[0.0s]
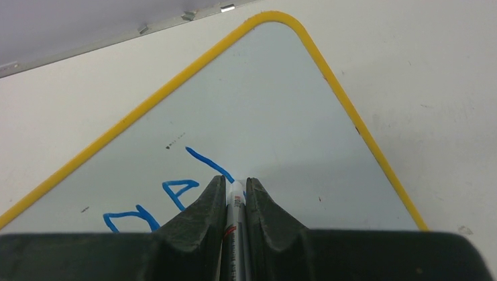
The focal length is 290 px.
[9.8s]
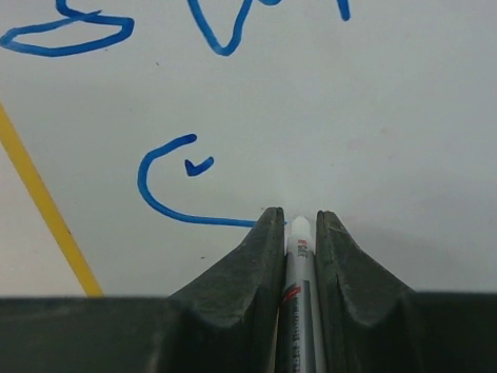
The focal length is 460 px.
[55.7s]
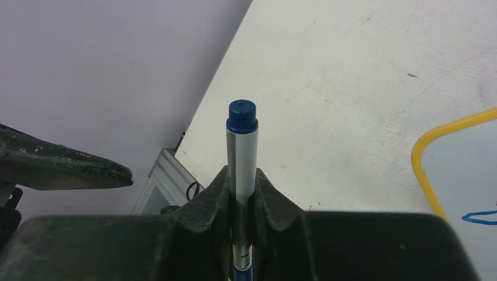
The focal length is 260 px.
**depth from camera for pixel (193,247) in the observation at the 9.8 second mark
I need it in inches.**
7.8

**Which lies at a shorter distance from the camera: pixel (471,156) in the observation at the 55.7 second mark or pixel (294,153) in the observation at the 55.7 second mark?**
pixel (471,156) in the observation at the 55.7 second mark

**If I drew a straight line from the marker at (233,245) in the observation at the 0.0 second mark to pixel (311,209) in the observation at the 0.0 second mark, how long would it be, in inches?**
4.7

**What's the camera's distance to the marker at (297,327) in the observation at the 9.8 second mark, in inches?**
3.9

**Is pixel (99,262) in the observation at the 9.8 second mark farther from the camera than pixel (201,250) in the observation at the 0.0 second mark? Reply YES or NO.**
YES

